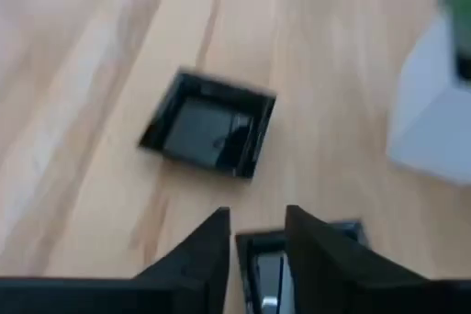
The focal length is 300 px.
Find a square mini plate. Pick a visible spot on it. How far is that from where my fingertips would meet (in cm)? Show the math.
Where the fingertips would meet: pixel (254, 217), depth ~ 10.9 cm
Square mini plate: pixel (207, 128), depth ~ 17.1 cm
Ahead = object depth - fingertip depth = 17.1 - 10.9 = 6.2 cm
Right of the fingertips ~ -2.1 cm
Down from the fingertips ~ -4.1 cm
Total distance = sqrt(ahead**2 + right**2 + down**2) = sqrt(6.2**2 + (-2.1)**2 + (-4.1)**2) = 7.7 cm
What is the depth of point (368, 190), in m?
0.169
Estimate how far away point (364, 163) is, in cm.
17.7
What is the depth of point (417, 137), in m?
0.148
